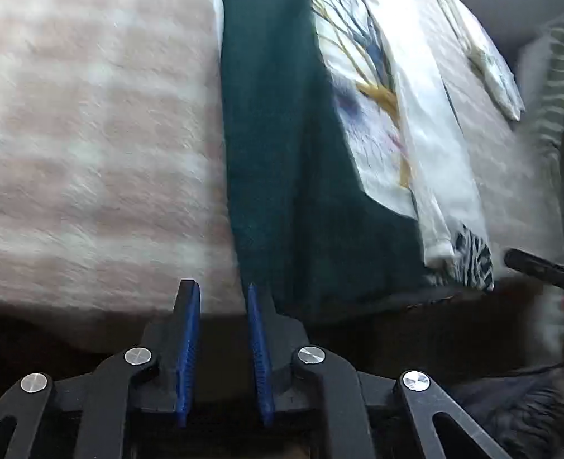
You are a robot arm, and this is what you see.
Based on this photo, what's the distance between the surface at column 61, row 430 and the surface at column 428, row 235 (cm)? -> A string stretched from the surface at column 61, row 430 to the surface at column 428, row 235 would measure 23.2 centimetres.
In three-dimensional space, how far apart are the surface at column 319, row 393 and the surface at column 157, row 421 (cm)? -> A string stretched from the surface at column 319, row 393 to the surface at column 157, row 421 would measure 3.5 centimetres.
How far away from the viewer does the surface at column 157, row 421 sit (cm)? -> The range from the camera to the surface at column 157, row 421 is 6.2 centimetres.
The surface at column 168, row 134 — depth (cm)? -> The surface at column 168, row 134 is at a depth of 14.5 centimetres.
